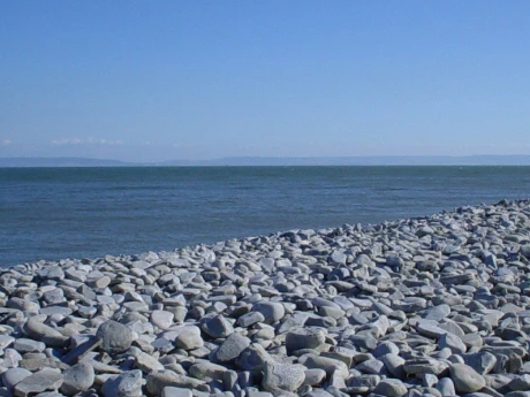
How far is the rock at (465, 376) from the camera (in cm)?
315.6
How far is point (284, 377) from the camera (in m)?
3.088
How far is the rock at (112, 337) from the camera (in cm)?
346.9
